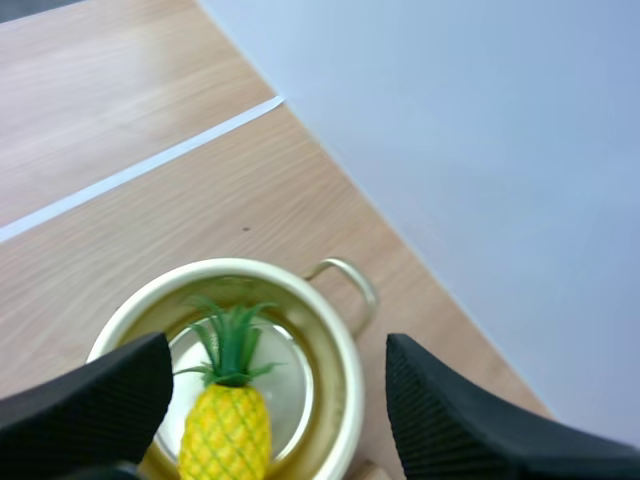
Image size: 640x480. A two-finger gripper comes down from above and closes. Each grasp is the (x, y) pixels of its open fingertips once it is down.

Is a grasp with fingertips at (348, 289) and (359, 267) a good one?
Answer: Yes

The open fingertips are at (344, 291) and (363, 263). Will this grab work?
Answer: Yes

